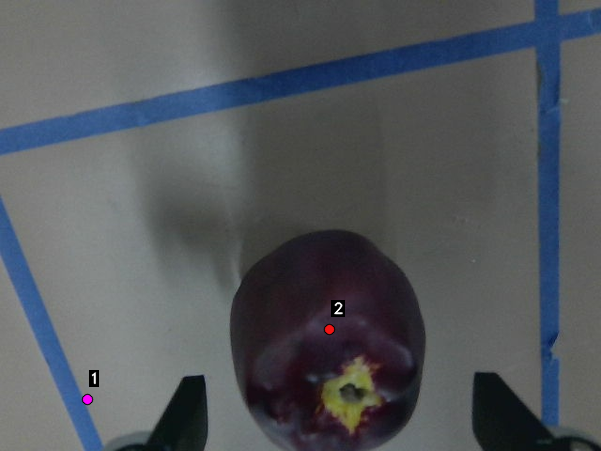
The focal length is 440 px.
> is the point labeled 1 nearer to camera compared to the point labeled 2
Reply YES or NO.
NO.
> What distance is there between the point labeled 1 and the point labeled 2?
15.1 centimetres.
